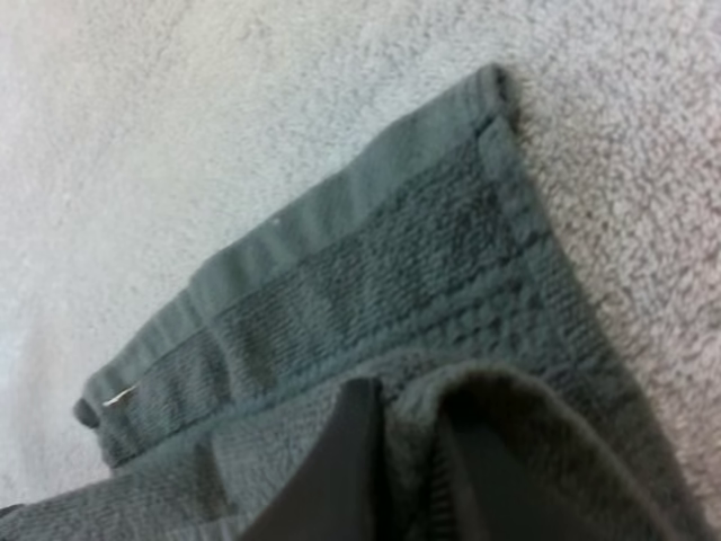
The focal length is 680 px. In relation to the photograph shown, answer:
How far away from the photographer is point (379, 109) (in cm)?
17.9

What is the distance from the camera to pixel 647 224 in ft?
0.432

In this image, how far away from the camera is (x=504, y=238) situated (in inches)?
6.20

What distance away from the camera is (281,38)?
204 millimetres

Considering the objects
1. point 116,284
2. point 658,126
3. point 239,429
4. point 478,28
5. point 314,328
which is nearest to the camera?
point 658,126

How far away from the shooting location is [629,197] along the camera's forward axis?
13.4 cm

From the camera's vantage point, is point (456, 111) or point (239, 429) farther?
point (239, 429)

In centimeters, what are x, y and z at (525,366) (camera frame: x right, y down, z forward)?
(3.5, 1.9, 15.6)

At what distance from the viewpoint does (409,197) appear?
0.574 feet

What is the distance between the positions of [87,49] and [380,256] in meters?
0.193

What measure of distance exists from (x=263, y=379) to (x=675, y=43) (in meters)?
0.163

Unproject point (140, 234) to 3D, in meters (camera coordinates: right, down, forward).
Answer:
(-0.095, -0.019, 0.286)

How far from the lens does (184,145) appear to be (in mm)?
251

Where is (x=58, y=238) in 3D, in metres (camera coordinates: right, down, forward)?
(-0.159, -0.022, 0.353)

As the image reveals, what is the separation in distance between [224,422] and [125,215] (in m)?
0.101

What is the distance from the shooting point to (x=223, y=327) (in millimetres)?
245

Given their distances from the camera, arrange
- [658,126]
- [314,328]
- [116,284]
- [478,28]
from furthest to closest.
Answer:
[116,284] > [314,328] > [478,28] > [658,126]

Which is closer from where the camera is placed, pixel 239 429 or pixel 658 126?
pixel 658 126

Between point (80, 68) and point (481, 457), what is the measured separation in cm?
28.7

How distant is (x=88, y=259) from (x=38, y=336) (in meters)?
0.094

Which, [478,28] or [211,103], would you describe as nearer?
[478,28]

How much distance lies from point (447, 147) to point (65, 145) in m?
0.235

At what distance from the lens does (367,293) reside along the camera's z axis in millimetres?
190
